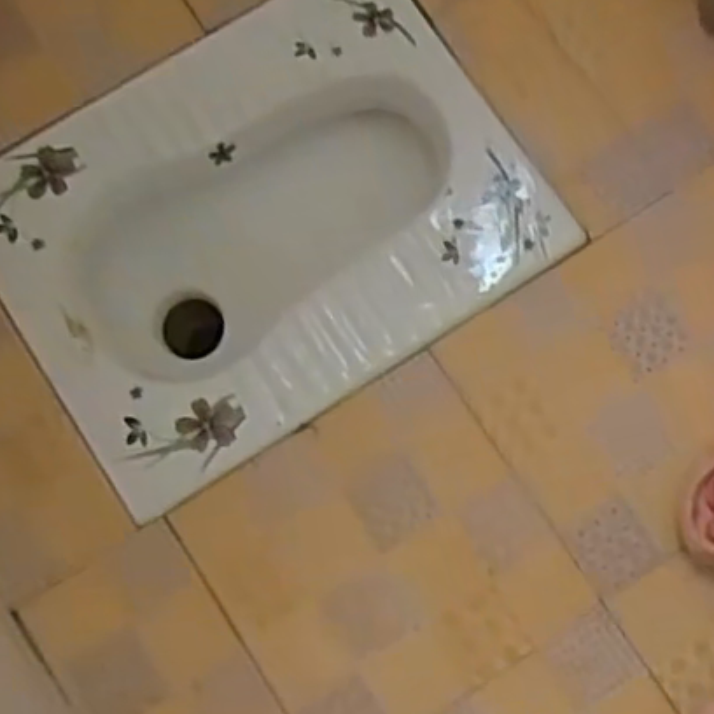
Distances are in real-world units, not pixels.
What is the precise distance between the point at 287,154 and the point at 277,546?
398mm

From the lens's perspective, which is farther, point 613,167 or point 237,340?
point 237,340

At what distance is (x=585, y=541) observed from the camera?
94.7 centimetres

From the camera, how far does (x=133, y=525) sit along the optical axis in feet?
3.143

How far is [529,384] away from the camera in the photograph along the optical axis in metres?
0.985

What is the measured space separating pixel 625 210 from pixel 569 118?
0.352 ft

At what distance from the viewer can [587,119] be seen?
102.2cm

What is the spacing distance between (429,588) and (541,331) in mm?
268

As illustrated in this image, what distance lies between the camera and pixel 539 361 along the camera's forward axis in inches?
38.95

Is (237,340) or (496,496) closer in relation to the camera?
(496,496)

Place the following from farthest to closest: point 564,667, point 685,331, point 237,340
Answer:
point 237,340, point 685,331, point 564,667

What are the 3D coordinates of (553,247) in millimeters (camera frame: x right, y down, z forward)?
(192, -107, 1004)

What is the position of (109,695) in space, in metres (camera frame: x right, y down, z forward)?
(-0.218, 0.299, 0.927)

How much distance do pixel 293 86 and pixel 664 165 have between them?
14.75 inches

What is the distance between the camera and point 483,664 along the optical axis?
912 mm

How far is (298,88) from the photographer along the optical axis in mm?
1042

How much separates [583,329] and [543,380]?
0.215 ft

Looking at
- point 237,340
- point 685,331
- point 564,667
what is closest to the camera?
point 564,667

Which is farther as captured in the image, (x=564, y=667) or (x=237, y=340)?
(x=237, y=340)

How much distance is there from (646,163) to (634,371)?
209 mm

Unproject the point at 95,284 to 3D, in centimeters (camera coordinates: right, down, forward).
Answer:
(-26.0, -7.2, 106.8)

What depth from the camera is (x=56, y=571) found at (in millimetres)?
947

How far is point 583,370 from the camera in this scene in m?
0.989
